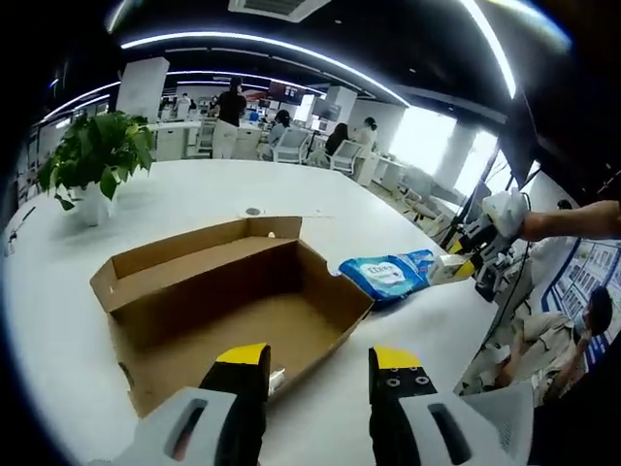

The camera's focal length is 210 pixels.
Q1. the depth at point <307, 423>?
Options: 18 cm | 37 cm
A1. 18 cm

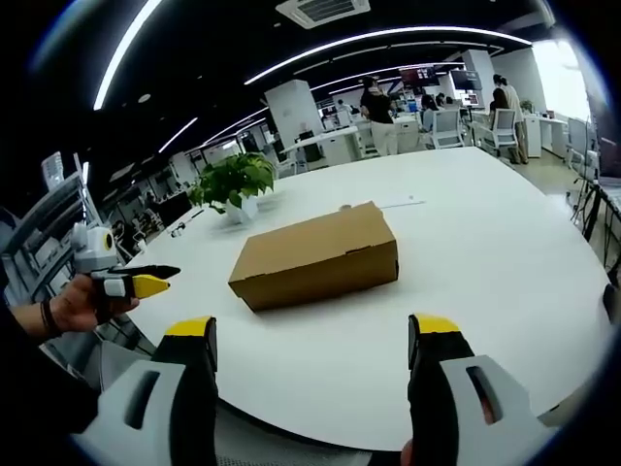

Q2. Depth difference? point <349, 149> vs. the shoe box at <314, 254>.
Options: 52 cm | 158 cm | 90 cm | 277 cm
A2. 277 cm

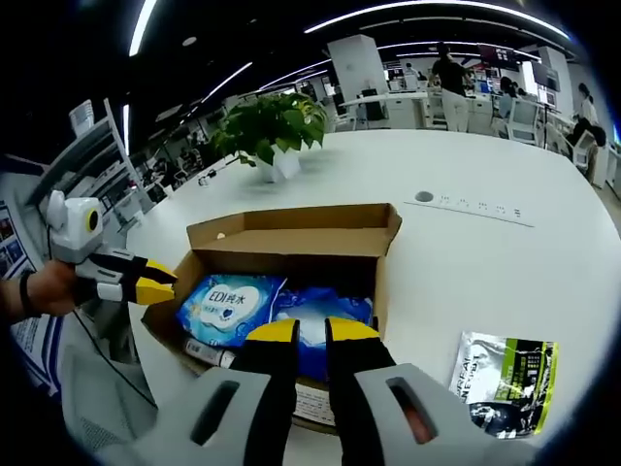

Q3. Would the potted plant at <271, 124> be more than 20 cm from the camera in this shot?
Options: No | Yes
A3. Yes

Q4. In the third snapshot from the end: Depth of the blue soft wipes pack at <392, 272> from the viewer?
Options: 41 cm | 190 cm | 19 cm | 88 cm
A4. 41 cm

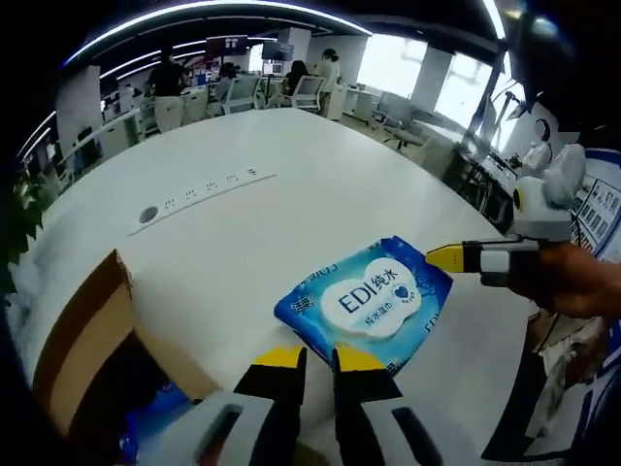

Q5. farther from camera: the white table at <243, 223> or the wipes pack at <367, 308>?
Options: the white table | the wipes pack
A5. the white table

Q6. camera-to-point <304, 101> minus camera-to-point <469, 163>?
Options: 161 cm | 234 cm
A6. 161 cm

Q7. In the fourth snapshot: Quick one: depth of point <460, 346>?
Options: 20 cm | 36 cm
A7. 20 cm

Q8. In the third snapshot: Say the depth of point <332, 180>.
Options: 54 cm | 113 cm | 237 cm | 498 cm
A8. 54 cm

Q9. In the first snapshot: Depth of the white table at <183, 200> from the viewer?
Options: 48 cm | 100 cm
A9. 48 cm

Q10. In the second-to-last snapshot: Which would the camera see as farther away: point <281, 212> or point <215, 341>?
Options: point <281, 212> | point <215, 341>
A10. point <281, 212>

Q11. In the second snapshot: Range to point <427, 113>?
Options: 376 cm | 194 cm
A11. 194 cm

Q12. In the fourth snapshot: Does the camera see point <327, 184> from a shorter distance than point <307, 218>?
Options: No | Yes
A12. No

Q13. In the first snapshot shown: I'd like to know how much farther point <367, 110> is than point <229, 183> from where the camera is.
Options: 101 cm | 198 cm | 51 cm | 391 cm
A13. 391 cm

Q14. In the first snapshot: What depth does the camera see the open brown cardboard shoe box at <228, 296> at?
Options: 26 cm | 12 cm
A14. 26 cm

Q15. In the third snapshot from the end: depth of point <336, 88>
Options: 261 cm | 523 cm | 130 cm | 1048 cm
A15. 523 cm

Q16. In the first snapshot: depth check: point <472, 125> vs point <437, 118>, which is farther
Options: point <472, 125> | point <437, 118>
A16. point <437, 118>

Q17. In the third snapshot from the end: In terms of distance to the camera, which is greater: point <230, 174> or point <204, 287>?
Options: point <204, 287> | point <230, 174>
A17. point <230, 174>

